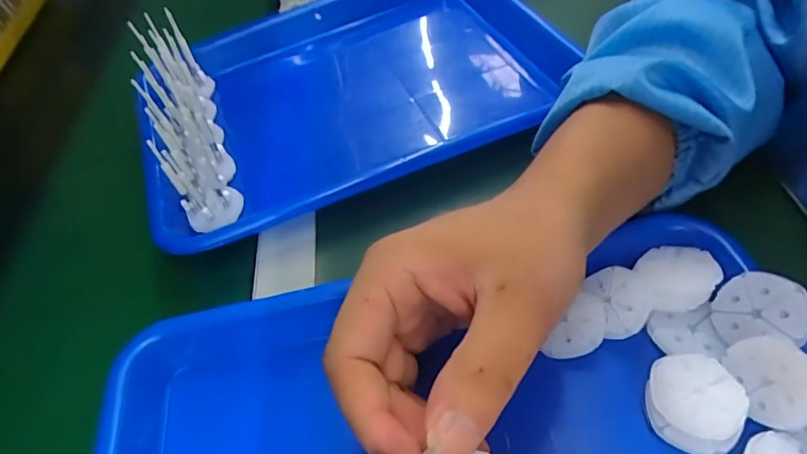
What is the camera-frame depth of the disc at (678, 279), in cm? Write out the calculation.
Edges: (633, 271), (722, 271)
Actual span across the line of sight ≈ 4.6 cm
Span in pixels = 722 - 633 = 89 px
Focal length ≈ 500 px
Distance = focal length × actual span / span in pixels = 500 × 4.6 / 89 = 25.8 cm
